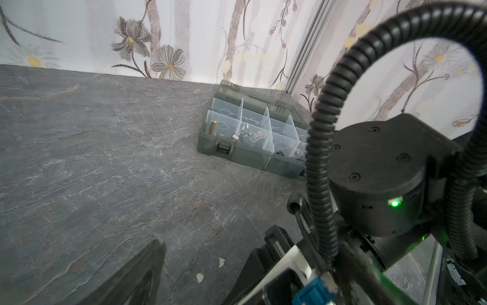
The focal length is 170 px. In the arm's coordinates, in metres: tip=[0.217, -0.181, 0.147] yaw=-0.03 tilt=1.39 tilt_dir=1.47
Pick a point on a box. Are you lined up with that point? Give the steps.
Box: pixel (250, 155)
Where the gripper would land if lowered vertically: (248, 246)
Gap right in the image ~ 0.045 m
Gap up in the image ~ 0.214 m
Image right, in the arm's axes = (cos(yaw), sin(yaw)) = (cos(-0.03), sin(-0.03)) = (1.000, -0.030)
Image up, in the arm's axes = (-sin(yaw), cos(yaw)) = (0.030, 1.000)
Move = gap right * image right + gap up * image up = 0.045 * (1.000, -0.030) + 0.214 * (0.030, 1.000) = (0.051, 0.213) m
Goal = tip + move = (0.217, -0.181) + (0.051, 0.213) = (0.268, 0.032) m
Distance to move = sqrt(0.051**2 + 0.213**2) = 0.219 m
Lined up (within 0.02 m)? 0.219 >= 0.02, so no
